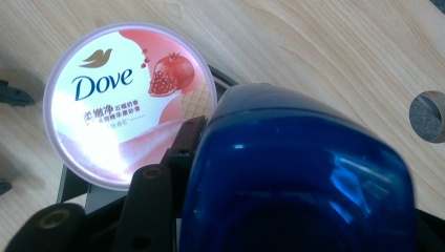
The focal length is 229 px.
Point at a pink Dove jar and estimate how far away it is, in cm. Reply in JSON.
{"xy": [128, 99], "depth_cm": 12.7}
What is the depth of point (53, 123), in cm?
12.4
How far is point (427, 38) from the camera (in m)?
0.221
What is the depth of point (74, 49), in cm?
12.9
